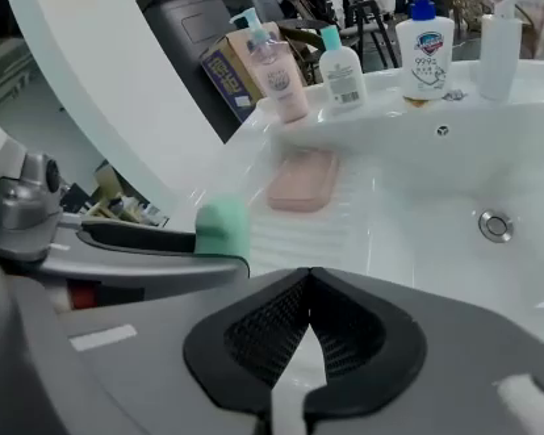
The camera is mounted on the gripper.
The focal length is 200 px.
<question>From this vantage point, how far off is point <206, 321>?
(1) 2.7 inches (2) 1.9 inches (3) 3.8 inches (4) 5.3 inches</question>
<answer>(1)</answer>
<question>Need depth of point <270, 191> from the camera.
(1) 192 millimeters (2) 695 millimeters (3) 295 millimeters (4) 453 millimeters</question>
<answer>(3)</answer>
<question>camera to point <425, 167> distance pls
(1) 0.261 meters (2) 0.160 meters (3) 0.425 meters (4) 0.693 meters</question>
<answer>(1)</answer>
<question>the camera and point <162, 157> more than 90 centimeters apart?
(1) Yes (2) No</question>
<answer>(2)</answer>
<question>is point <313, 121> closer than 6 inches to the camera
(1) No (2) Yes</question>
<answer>(1)</answer>
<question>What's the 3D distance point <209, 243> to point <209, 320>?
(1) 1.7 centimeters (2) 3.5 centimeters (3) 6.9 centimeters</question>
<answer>(3)</answer>
